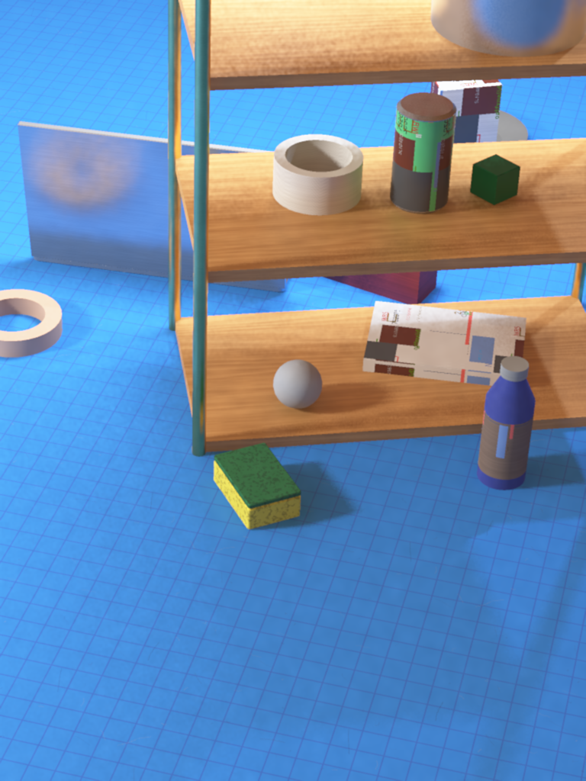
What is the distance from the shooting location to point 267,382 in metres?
2.251

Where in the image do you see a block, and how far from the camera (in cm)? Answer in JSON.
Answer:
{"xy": [494, 179], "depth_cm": 214.0}

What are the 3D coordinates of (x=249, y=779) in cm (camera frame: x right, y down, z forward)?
(-4.0, 35.9, 175.7)

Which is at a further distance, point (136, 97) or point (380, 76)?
point (136, 97)

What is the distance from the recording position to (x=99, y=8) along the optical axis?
312.8 centimetres

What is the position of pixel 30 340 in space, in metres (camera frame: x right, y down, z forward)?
(-0.317, -0.060, 2.292)

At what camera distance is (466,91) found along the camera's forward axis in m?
2.571

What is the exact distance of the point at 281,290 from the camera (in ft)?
7.996

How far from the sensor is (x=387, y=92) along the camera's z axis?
9.568 feet

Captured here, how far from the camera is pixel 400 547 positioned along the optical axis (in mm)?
2036

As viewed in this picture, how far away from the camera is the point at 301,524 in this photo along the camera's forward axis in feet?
6.763

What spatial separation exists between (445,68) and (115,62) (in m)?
1.141

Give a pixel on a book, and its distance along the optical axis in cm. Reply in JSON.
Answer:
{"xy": [441, 342], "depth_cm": 230.0}

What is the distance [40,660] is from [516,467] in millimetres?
577

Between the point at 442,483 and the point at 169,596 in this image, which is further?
the point at 442,483

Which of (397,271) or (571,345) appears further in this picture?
(571,345)

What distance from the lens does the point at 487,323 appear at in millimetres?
2338

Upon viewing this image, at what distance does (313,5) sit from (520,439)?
1.709 feet

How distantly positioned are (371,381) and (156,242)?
1.179ft
